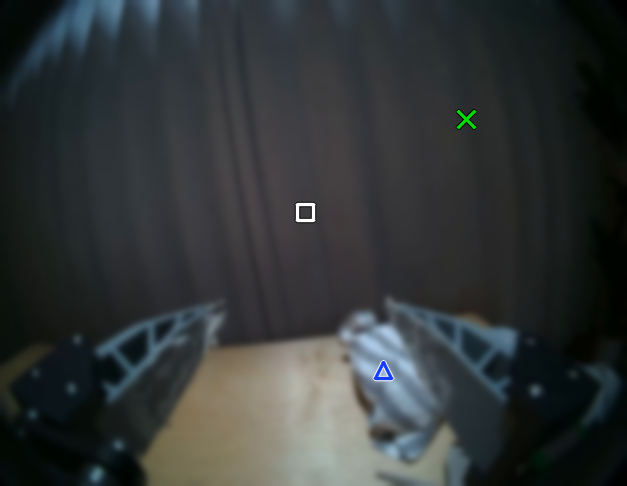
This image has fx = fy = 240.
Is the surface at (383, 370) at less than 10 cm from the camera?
No
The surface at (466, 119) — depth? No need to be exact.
The surface at (466, 119) has a depth from the camera of 88 cm.
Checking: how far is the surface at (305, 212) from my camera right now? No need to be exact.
The z-distance from the camera to the surface at (305, 212) is 95 cm.
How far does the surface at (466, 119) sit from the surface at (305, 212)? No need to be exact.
The vector from the surface at (305, 212) to the surface at (466, 119) has a length of 77 cm.
